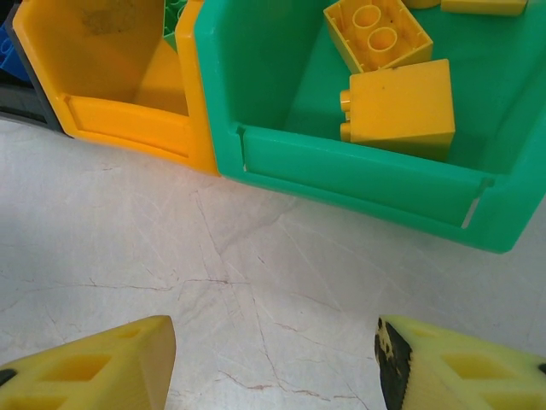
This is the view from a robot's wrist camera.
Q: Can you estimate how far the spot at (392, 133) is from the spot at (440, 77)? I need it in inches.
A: ~1.1 inches
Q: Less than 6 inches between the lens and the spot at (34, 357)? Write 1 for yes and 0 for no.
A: 1
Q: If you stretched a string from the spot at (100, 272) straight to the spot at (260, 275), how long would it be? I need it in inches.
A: ~4.5 inches
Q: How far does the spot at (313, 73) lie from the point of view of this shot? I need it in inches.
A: ~7.3 inches
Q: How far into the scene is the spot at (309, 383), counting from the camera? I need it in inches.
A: ~6.0 inches
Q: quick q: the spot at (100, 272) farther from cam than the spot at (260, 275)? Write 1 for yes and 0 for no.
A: 1
